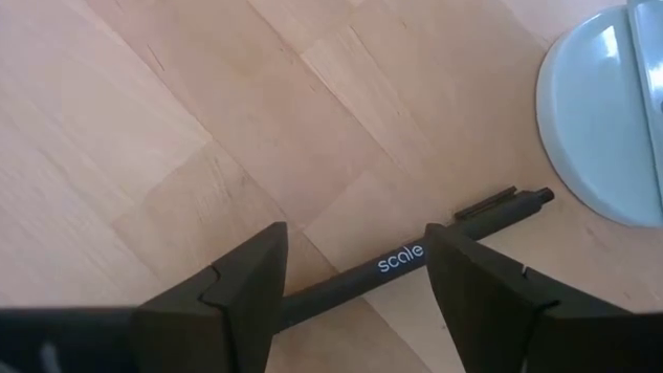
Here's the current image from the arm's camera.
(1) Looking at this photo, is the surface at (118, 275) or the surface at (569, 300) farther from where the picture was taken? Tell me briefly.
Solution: The surface at (118, 275) sits farther back.
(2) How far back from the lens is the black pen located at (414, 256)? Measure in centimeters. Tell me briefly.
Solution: It's 12.6 centimeters away.
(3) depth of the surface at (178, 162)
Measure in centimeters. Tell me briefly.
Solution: That's 12.4 centimeters.
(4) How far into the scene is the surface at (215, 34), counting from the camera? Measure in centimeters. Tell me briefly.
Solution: 13.4 centimeters, roughly.
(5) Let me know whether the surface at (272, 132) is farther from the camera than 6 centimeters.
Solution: Yes
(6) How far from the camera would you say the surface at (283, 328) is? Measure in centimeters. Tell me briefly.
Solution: Maybe 11.8 centimeters.
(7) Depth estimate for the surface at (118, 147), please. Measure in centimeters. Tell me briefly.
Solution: The surface at (118, 147) sits about 12.1 centimeters away.
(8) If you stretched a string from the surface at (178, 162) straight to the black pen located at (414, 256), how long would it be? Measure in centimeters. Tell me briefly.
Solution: That's roughly 9.4 centimeters.
